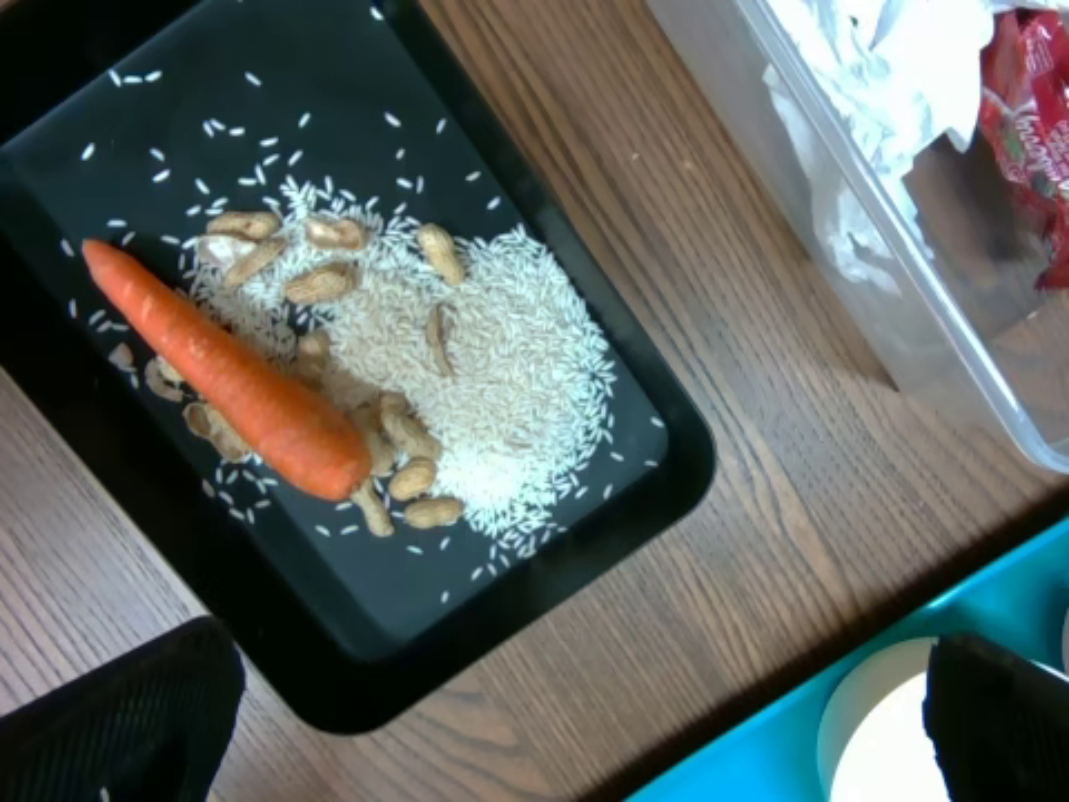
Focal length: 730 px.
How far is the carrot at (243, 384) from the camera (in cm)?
27.0
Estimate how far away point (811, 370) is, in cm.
30.6
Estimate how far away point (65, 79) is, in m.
0.263
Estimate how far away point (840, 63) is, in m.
0.256
